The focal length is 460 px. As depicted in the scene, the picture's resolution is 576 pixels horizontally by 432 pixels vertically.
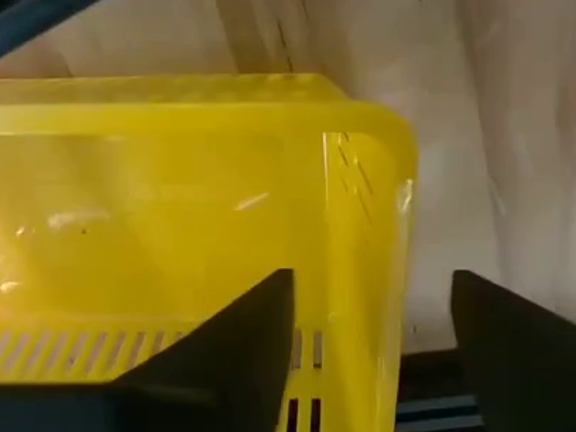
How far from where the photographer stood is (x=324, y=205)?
16.1 cm

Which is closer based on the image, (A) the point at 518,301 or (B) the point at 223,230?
(A) the point at 518,301

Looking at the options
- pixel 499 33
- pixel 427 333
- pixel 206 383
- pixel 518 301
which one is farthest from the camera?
pixel 427 333

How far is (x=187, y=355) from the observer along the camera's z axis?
67 millimetres

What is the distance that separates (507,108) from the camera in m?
0.151

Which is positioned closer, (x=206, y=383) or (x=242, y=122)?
(x=206, y=383)

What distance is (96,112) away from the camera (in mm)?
89

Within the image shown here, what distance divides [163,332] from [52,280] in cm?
4.7

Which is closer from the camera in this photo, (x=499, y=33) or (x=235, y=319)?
(x=235, y=319)

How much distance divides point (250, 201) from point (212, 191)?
1.4cm

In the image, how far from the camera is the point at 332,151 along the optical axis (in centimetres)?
14.9

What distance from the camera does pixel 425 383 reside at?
21.4 cm

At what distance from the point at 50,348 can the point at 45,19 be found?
13.1 cm

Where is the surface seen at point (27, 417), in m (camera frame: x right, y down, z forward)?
(-0.020, 0.016, 0.038)

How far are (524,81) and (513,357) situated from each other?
10.9 cm

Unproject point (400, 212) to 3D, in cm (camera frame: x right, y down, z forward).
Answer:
(2.2, -0.1, 8.7)

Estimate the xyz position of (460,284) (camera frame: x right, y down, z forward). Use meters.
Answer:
(0.038, 0.015, 0.096)

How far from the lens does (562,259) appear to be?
0.598 feet

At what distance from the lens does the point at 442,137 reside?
15.7cm

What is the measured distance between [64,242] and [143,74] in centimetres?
7.3

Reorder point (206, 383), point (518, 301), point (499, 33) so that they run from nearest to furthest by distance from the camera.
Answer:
point (206, 383) → point (518, 301) → point (499, 33)

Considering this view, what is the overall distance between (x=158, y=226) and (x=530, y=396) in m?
0.138

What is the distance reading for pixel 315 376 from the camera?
0.166 metres
